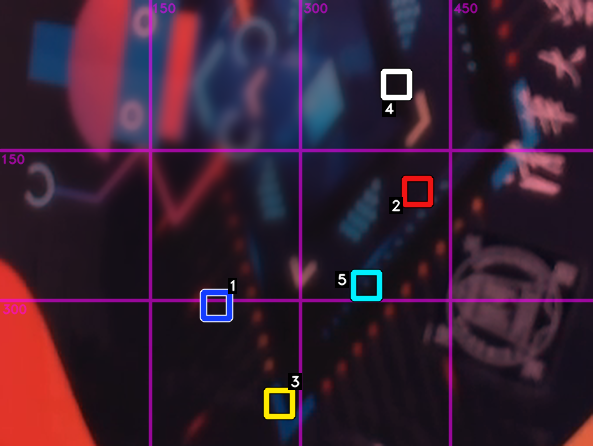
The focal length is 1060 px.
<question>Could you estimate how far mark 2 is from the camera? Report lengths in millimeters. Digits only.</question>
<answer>124</answer>
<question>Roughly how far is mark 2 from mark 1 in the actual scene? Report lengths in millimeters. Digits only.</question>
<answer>32</answer>
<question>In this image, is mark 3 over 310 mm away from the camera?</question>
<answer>no</answer>
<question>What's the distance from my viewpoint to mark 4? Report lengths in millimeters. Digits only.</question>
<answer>125</answer>
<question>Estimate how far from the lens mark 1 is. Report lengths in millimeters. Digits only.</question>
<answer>138</answer>
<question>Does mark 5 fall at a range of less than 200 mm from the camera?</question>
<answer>yes</answer>
